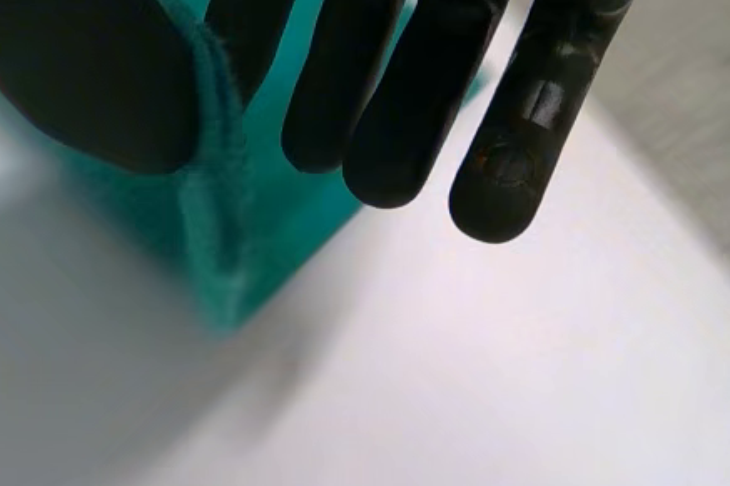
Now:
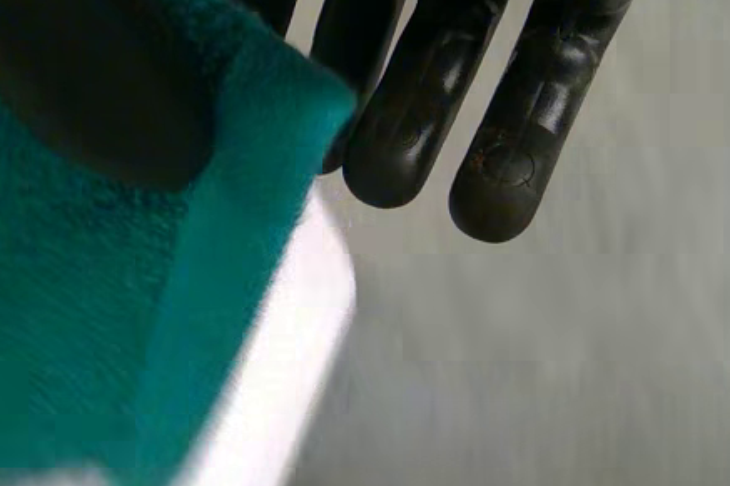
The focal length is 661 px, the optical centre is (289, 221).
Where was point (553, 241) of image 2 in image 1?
out of view
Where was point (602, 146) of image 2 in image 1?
out of view
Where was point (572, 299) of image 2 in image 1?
out of view
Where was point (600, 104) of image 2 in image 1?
out of view
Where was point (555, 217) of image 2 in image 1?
out of view
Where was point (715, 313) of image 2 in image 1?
out of view
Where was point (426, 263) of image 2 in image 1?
out of view
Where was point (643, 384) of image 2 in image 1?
out of view
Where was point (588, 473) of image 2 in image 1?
out of view
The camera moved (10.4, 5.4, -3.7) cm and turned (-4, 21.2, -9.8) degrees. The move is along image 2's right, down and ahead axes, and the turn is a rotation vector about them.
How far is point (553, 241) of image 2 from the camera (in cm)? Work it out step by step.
Same point in image 1: out of view, so can't triangulate
Depth by eye ≈ 65.8 cm
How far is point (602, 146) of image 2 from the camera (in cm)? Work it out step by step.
Same point in image 1: out of view, so can't triangulate
Depth by eye ≈ 61.3 cm
